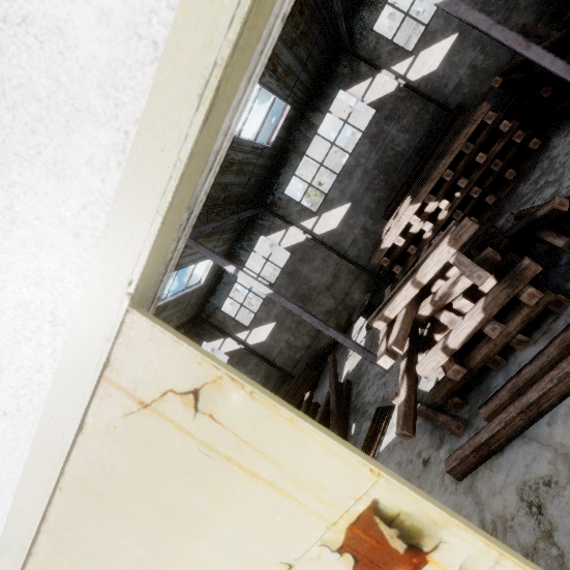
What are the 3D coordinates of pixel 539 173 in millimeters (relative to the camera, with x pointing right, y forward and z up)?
(6390, 7937, 2814)

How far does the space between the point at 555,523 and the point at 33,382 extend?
486 centimetres

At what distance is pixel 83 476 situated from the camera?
1.02m

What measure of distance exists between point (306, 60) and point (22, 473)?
596 inches

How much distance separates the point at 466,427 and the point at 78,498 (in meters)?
5.97

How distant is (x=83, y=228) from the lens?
773 mm

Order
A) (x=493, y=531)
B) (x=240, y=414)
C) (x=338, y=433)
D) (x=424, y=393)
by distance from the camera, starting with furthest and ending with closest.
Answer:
(x=338, y=433)
(x=424, y=393)
(x=493, y=531)
(x=240, y=414)

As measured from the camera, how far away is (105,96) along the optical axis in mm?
654

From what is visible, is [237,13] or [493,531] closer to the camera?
[237,13]

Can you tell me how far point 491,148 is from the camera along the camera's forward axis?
8.75m

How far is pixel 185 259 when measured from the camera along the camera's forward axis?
47.5 feet

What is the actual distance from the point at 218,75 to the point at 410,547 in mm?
1075

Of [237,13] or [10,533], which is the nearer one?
[237,13]

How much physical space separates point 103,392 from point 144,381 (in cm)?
14

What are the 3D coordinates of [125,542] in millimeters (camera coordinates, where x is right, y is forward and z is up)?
(-483, 1071, -781)

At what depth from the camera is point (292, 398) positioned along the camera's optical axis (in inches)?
738

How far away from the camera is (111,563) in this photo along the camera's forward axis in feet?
3.71

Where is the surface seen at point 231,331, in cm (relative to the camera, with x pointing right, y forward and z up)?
(-322, 2043, -276)

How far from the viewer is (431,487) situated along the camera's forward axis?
5.49m

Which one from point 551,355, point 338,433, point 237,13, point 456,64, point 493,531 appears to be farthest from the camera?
point 456,64

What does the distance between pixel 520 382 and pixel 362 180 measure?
12.7m

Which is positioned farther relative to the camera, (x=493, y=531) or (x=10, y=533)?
(x=493, y=531)

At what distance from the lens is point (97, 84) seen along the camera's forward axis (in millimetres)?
650
